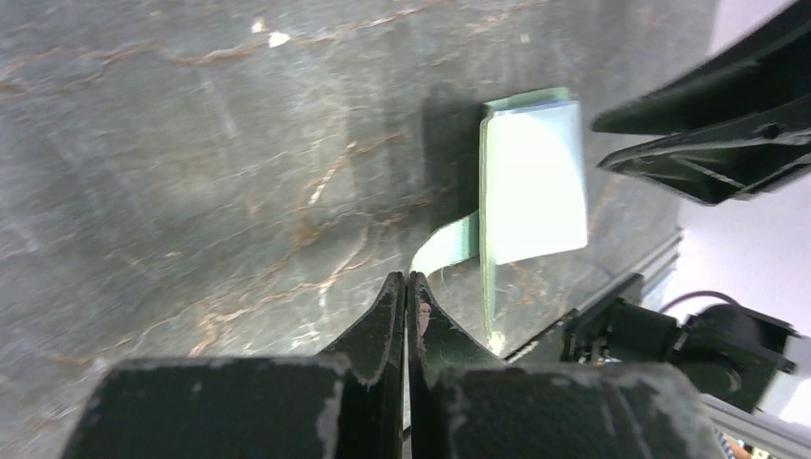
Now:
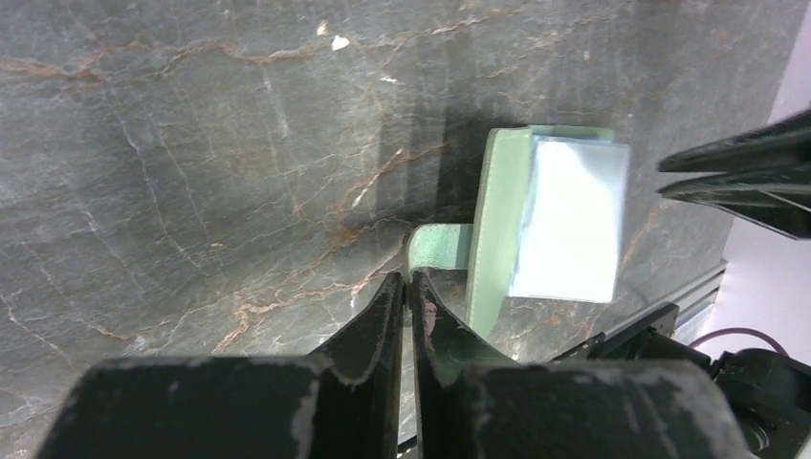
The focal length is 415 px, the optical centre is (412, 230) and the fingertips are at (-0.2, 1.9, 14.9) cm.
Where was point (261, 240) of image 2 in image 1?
[219, 245]
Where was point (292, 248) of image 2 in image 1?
[253, 251]
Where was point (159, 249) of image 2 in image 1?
[109, 264]
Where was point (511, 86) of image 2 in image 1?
[455, 73]
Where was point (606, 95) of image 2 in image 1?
[548, 76]
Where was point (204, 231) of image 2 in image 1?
[157, 241]
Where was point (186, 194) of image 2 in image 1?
[133, 204]
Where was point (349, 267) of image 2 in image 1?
[314, 265]
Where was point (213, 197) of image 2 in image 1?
[163, 205]
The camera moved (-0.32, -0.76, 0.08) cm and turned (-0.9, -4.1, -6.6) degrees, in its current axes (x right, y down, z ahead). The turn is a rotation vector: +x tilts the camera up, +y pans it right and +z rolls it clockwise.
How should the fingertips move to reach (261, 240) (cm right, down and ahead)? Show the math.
Same point in image 1: (219, 245)
Lens distortion: small
Corrected for the turn = (219, 245) rotated by (0.9, 4.1, 6.6) degrees = (254, 218)
Shift in y = 218 - 240 = -22 px
Pixels from centre = 218 - 230 = -12 px
Depth = (focal length × move down - pixels from centre × move ahead) / shift = (415 × (-0.76) - (-12) × 0.08) / (-22) = (-315.4 - (-0.96)) / (-22) = -314.44 / (-22) = 14.3 cm
Right of the camera = (x - centre x) × depth / focal length = (261 - 412) × 14.3 / 415 = -5.2 cm
Down from the camera = (y - centre y) × depth / focal length = (240 - 230) × 14.3 / 415 = 0.3 cm
From the fingertips = (right, down, depth) - fingertips = (-5.2, 0.3, 14.3) - (-0.2, 1.9, 14.9) = (-5.0, -1.6, -0.6) cm
Between the fingers? no
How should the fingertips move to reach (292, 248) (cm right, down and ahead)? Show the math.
Same point in image 1: (253, 251)
Lens distortion: small
Corrected for the turn = (253, 251) rotated by (0.9, 4.1, 6.6) degrees = (285, 228)
Shift in y = 228 - 248 = -20 px
Pixels from centre = 228 - 230 = -2 px
Depth = (focal length × move down - pixels from centre × move ahead) / shift = (415 × (-0.76) - (-2) × 0.08) / (-20) = (-315.4 - (-0.16)) / (-20) = -315.24 / (-20) = 15.8 cm
Right of the camera = (x - centre x) × depth / focal length = (292 - 412) × 15.8 / 415 = -4.6 cm
Down from the camera = (y - centre y) × depth / focal length = (248 - 230) × 15.8 / 415 = 0.7 cm
From the fingertips = (right, down, depth) - fingertips = (-4.6, 0.7, 15.8) - (-0.2, 1.9, 14.9) = (-4.4, -1.2, 0.9) cm
Between the fingers? no
